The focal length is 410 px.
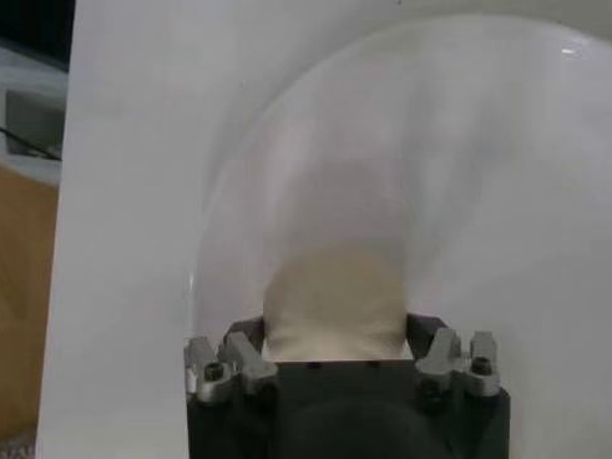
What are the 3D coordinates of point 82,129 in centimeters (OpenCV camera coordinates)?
(-14.2, -6.4, 26.8)

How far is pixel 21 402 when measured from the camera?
3.489 feet

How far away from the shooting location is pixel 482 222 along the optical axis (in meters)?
0.243

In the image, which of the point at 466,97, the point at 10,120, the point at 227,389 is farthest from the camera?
the point at 10,120

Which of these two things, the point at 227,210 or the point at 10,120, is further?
the point at 10,120

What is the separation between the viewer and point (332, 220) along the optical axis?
0.249 m

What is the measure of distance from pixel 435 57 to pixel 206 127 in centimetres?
14.3

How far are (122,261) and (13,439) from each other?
44.92 inches

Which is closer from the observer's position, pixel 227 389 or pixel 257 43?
pixel 227 389

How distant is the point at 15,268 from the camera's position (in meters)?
1.057

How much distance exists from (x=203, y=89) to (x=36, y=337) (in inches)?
42.05

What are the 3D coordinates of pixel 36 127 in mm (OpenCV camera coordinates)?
(-559, -211, 878)

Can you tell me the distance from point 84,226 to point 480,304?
25.4cm

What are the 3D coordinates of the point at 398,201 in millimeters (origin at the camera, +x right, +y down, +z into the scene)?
(56, -17, 247)

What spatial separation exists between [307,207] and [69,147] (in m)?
0.159

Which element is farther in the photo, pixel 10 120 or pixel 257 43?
pixel 10 120

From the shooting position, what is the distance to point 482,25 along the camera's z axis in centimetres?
22.0

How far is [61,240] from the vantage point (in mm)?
270

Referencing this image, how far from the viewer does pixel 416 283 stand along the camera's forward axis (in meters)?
0.247

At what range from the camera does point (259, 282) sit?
24.8 cm

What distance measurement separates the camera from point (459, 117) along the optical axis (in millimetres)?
237

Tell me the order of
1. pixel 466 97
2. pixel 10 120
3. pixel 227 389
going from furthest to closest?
1. pixel 10 120
2. pixel 466 97
3. pixel 227 389
